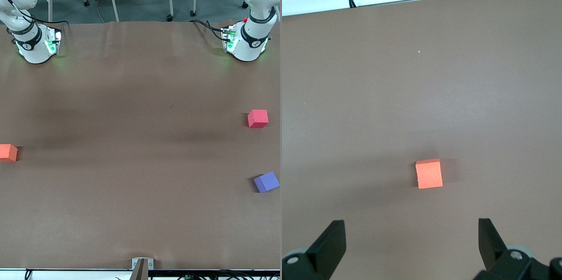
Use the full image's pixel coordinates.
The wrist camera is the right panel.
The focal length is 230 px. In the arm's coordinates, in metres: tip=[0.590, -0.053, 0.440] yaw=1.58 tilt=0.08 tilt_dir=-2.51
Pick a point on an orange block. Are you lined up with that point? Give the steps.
Orange block: pixel (429, 173)
Spot straight below the gripper: (429, 154)
Error right in the image ≈ 0.002 m
Error up in the image ≈ -0.040 m
Image right, in the arm's axes = (cos(yaw), sin(yaw)) = (cos(1.58), sin(1.58)) = (-0.009, 1.000)
Image up, in the arm's axes = (-sin(yaw), cos(yaw)) = (-1.000, -0.009)
Move = error right * image right + error up * image up = 0.002 * (-0.009, 1.000) + (-0.040) * (-1.000, -0.009) = (0.040, 0.002) m
New position = tip + move = (0.590, -0.053) + (0.040, 0.002) = (0.630, -0.051) m
Distance to move = sqrt(0.040^2 + 0.002^2) = 0.040 m
Lined up (within 0.02 m)? 0.040 >= 0.02, so no
